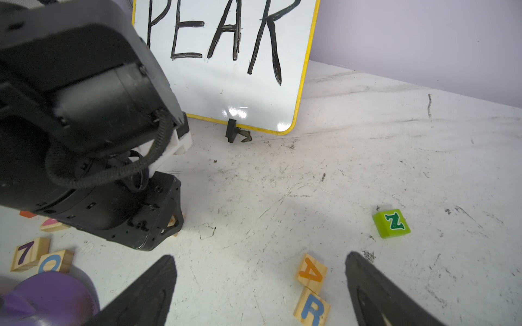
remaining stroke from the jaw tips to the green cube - 117 millimeters
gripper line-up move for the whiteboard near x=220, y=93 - left: 69 millimeters, then up: 41 millimeters
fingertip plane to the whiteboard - 277 millimeters
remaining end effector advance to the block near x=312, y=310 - 47 millimeters
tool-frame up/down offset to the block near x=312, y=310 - down: 137 millimeters
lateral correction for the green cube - right
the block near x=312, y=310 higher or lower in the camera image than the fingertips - lower
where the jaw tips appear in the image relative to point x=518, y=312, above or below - above
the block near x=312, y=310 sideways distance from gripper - right: 59 millimeters
